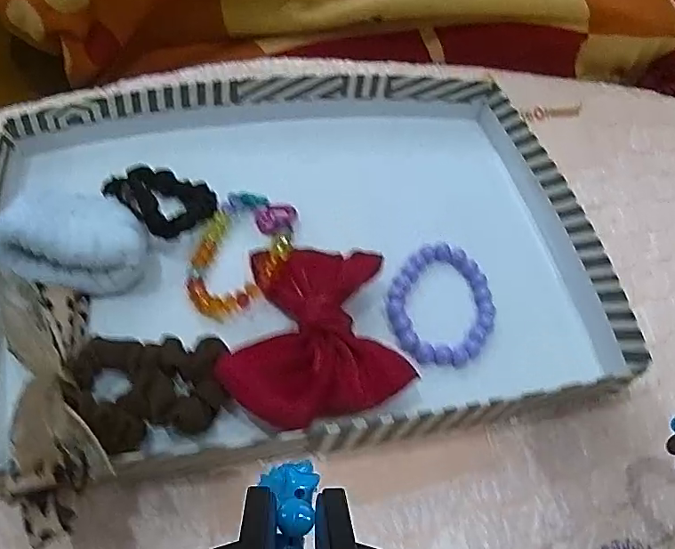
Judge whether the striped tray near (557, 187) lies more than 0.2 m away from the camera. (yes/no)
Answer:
yes
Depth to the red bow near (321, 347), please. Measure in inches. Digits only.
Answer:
9
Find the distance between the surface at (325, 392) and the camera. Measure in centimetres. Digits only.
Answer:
22
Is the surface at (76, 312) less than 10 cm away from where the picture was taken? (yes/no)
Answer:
no
